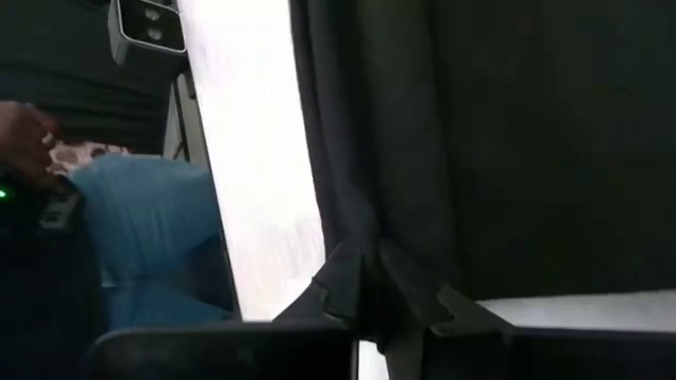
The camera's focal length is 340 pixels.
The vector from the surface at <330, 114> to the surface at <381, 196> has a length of 0.037 meters.
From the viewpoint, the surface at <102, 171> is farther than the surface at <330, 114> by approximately 0.595 meters.
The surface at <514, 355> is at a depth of 0.036 meters.
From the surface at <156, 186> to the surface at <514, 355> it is 0.836 meters.
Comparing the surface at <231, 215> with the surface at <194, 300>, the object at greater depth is the surface at <194, 300>.
